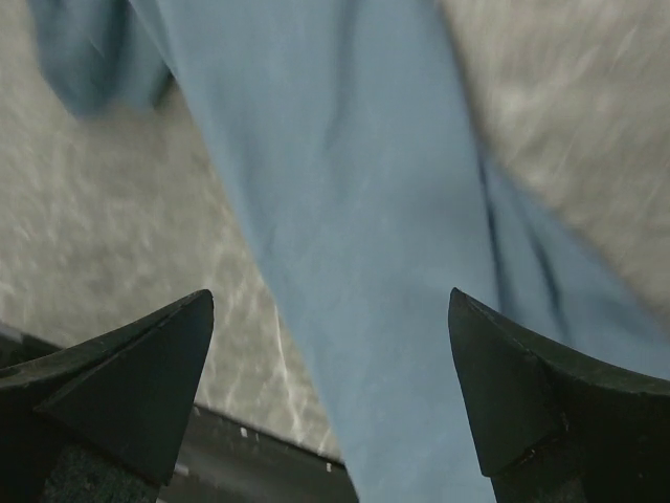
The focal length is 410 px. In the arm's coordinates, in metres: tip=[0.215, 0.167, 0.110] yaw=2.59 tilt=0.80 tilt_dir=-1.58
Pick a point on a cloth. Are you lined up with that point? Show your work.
Cloth: pixel (371, 199)
Spot straight below the gripper: (420, 248)
Offset right in the picture ~ -0.032 m
Offset up in the picture ~ 0.026 m
Picture right, in the arm's axes = (cos(yaw), sin(yaw)) = (cos(2.59), sin(2.59)) = (-0.852, 0.524)
Picture up, in the arm's axes = (-sin(yaw), cos(yaw)) = (-0.524, -0.852)
Move = offset right * picture right + offset up * picture up = -0.032 * (-0.852, 0.524) + 0.026 * (-0.524, -0.852) = (0.014, -0.039) m
New position = tip + move = (0.215, 0.167) + (0.014, -0.039) = (0.229, 0.128) m
Distance to move = sqrt(0.014**2 + (-0.039)**2) = 0.041 m
Lined up (within 0.02 m)? 0.041 >= 0.02, so no
